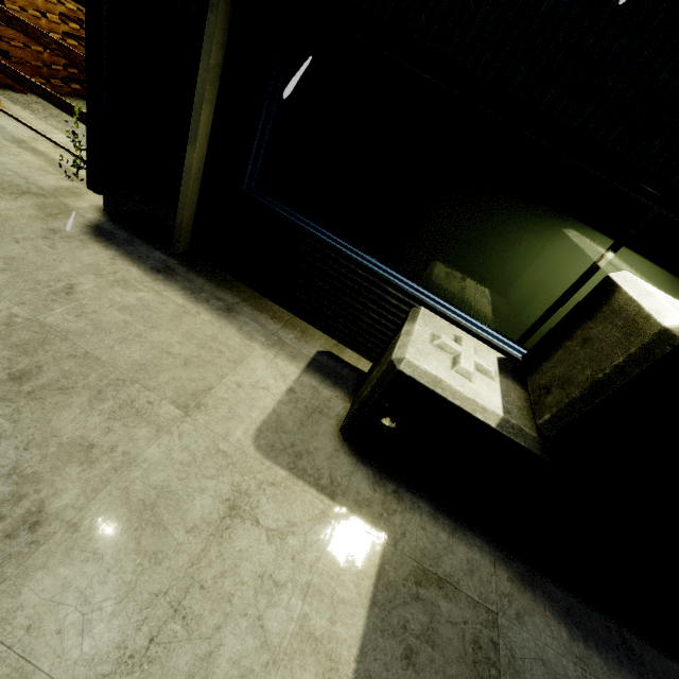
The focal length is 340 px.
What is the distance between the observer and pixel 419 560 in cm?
231

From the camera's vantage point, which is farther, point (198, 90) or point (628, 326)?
point (198, 90)

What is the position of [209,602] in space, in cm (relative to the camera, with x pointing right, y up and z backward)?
(-65, -131, -169)

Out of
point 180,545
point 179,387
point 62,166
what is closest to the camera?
point 180,545

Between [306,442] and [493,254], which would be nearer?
[306,442]

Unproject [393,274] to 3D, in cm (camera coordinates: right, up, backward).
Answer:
(51, 62, -324)

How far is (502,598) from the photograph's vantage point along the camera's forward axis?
2.36 metres

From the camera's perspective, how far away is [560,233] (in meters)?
2.72

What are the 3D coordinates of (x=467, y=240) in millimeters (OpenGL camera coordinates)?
(1117, 867, -2967)

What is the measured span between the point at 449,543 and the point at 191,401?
2.16 meters

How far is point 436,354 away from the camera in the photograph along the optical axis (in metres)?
2.44

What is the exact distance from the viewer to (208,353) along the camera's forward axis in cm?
286

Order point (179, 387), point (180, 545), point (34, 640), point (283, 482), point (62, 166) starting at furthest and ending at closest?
point (62, 166) → point (179, 387) → point (283, 482) → point (180, 545) → point (34, 640)

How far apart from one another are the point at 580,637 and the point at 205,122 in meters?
5.00

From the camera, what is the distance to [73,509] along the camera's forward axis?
1.73 meters

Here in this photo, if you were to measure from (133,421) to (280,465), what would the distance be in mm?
1000

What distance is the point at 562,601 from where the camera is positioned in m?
2.55

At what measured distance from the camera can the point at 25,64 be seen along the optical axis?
17.0ft

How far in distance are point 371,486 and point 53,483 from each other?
1.95 m

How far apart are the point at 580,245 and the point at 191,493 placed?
10.9ft

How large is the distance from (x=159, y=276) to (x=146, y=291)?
0.28 metres

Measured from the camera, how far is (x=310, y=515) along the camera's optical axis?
2.22 m

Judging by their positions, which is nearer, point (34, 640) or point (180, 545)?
point (34, 640)
